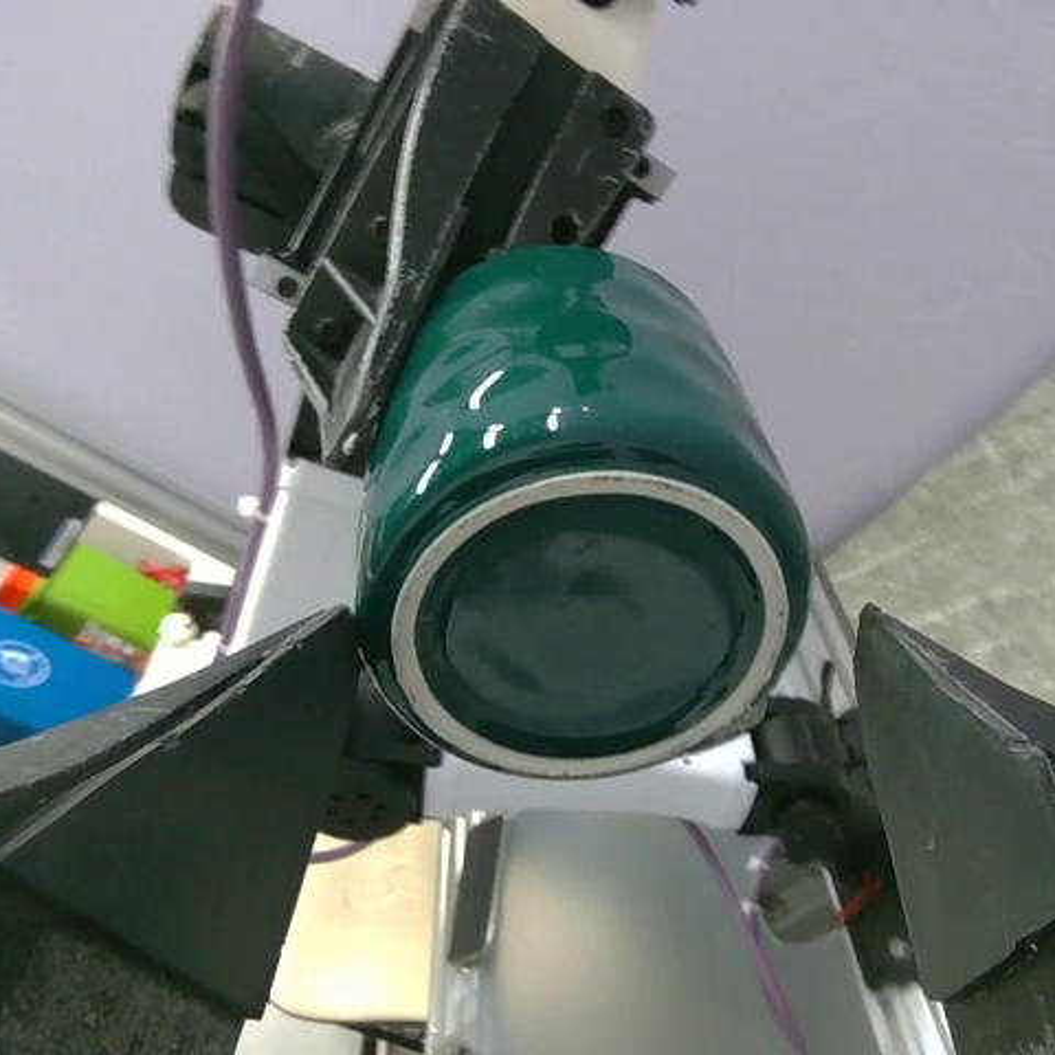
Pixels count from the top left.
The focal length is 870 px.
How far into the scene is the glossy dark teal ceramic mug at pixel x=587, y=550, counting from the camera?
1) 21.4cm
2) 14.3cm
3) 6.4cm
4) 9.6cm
2
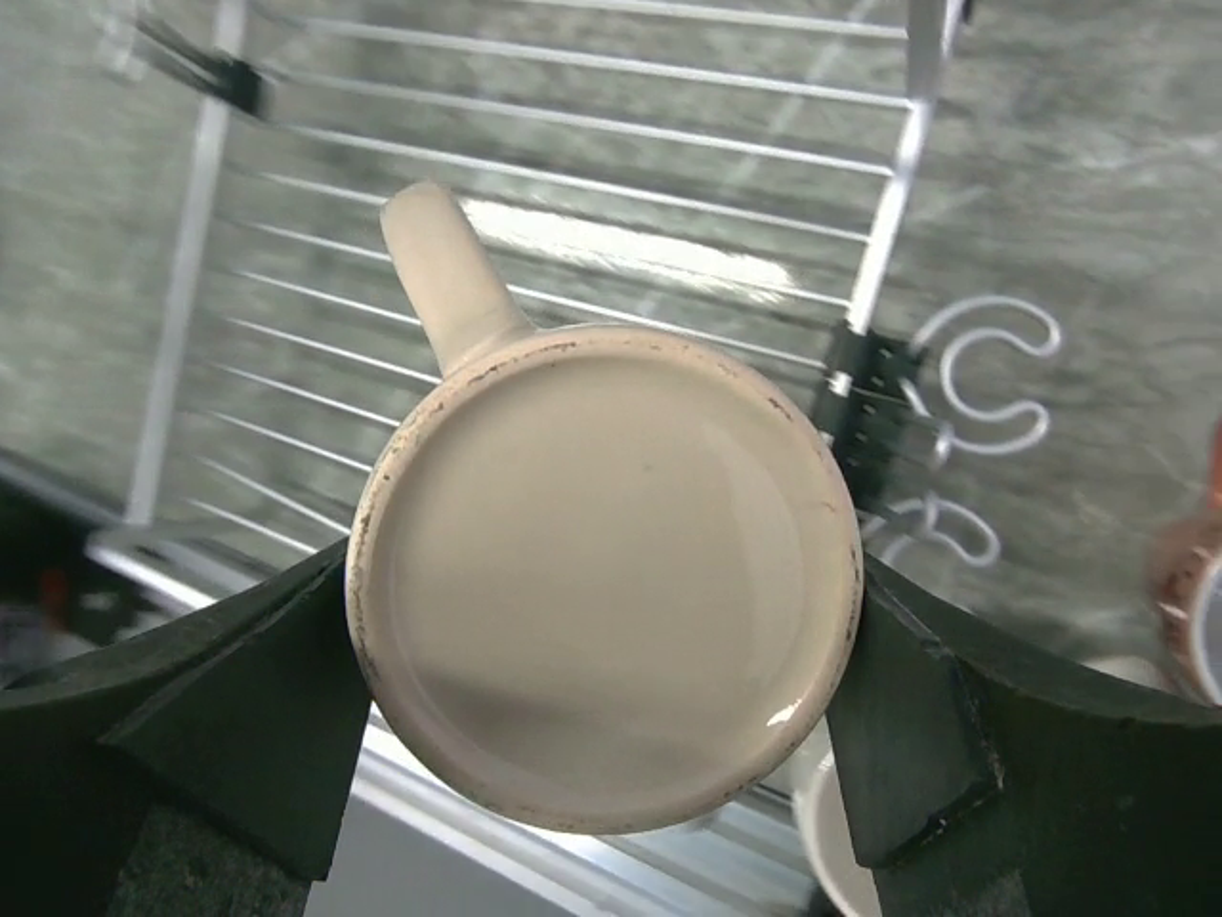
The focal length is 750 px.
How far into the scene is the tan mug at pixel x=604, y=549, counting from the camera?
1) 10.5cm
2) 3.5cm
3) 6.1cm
1
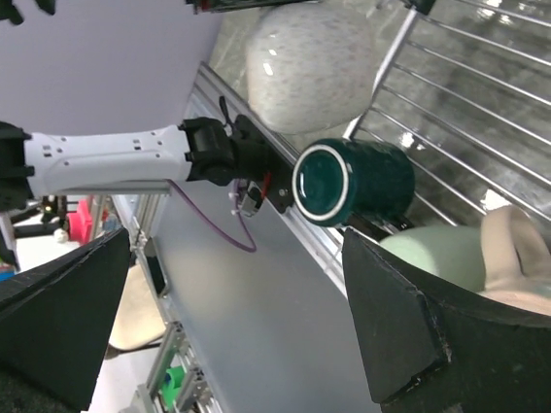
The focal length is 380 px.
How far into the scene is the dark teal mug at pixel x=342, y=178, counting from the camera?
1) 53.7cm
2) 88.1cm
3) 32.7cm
3
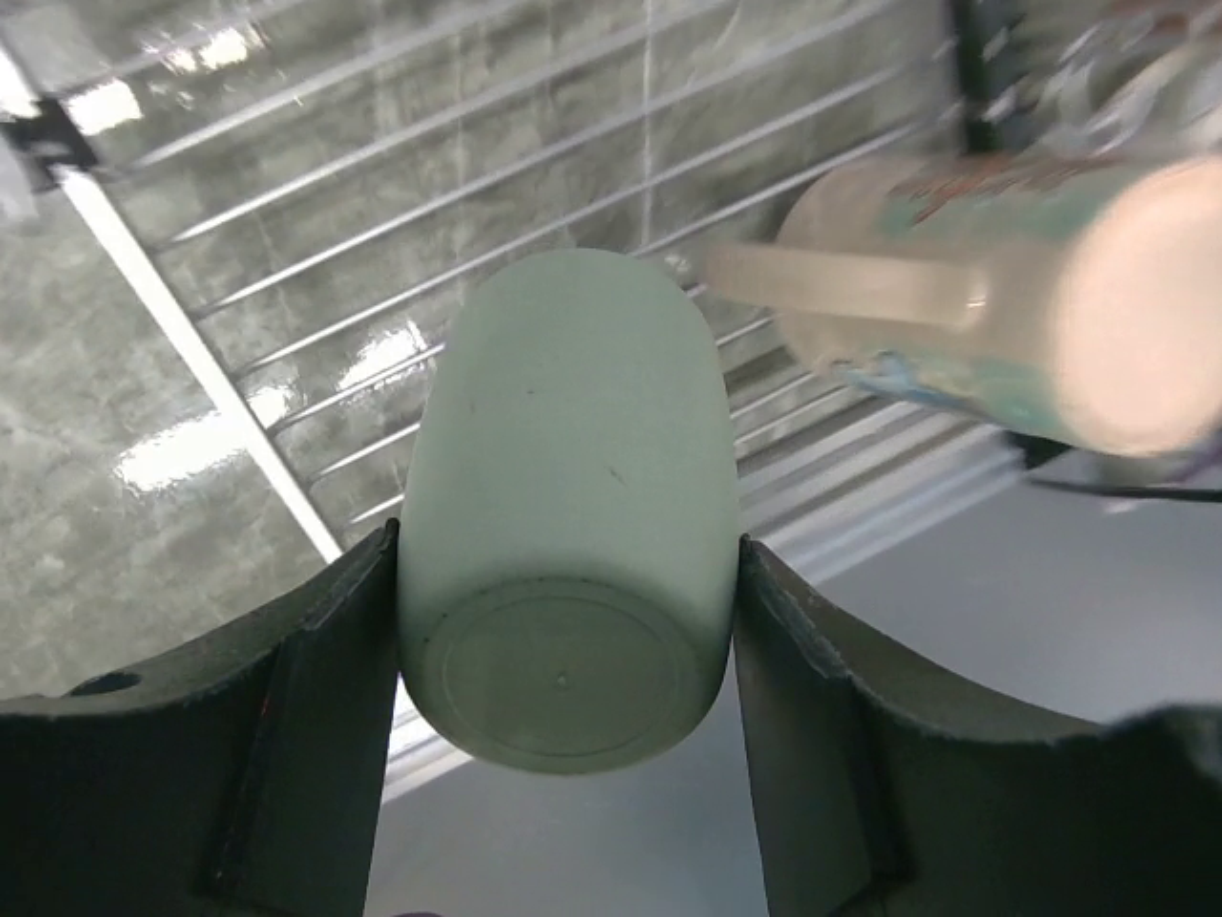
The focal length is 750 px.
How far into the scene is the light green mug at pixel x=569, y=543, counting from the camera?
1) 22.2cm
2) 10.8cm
2
